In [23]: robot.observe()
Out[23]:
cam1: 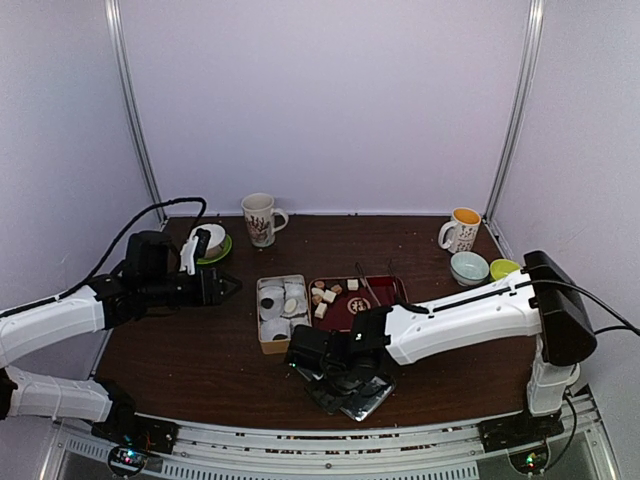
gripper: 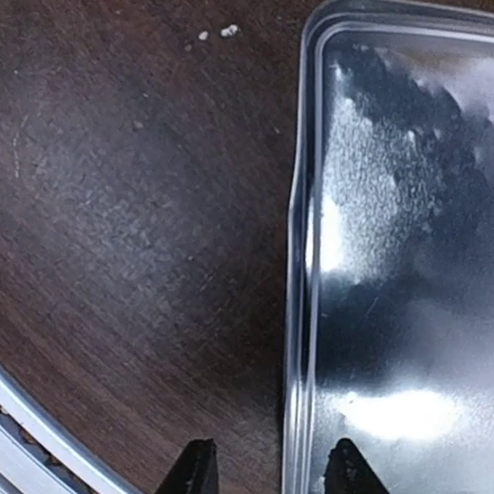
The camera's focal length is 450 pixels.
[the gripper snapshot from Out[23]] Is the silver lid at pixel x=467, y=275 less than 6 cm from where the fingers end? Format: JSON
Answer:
{"result": false}
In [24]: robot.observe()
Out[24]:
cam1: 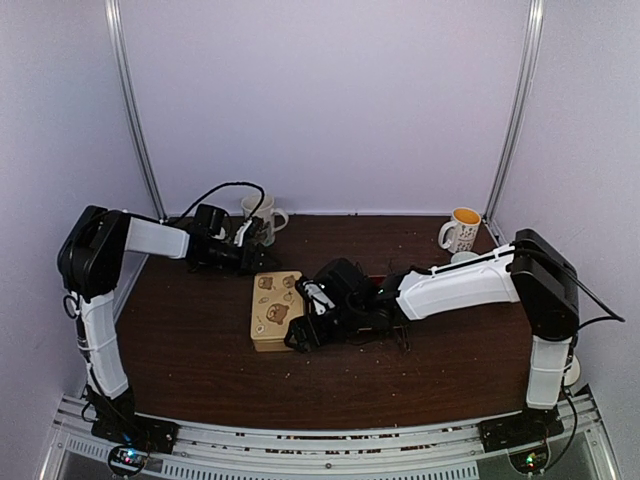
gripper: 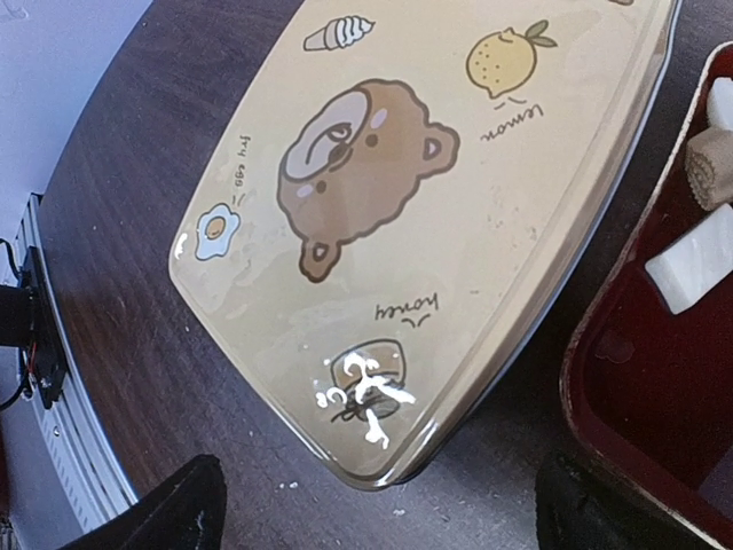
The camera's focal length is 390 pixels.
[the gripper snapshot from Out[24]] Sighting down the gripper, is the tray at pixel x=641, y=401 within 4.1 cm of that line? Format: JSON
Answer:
{"result": false}
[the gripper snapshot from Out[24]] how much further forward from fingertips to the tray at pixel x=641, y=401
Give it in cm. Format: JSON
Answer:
{"result_cm": 1.5}
